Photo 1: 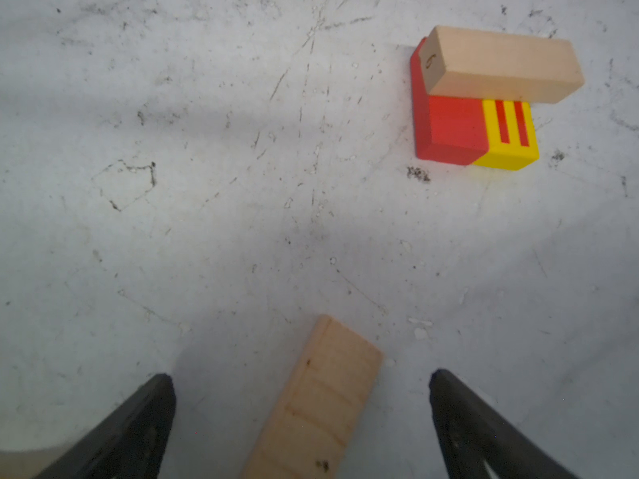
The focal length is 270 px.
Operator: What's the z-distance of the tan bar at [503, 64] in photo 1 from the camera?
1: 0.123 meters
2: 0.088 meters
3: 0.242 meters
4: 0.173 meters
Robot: 1: 0.123 meters
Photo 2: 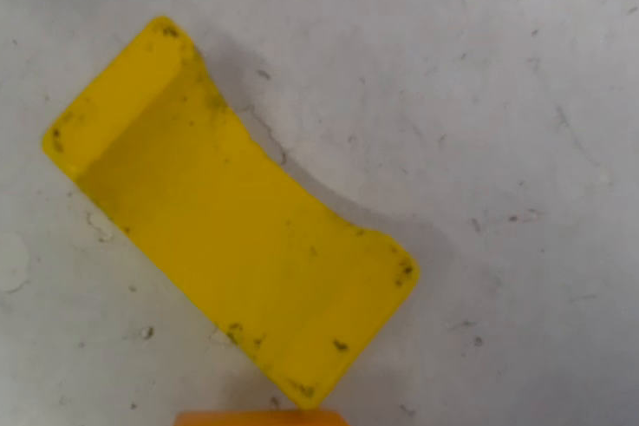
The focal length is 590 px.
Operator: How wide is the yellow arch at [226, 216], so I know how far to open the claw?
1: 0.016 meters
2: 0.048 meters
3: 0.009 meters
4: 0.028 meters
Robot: 4: 0.028 meters
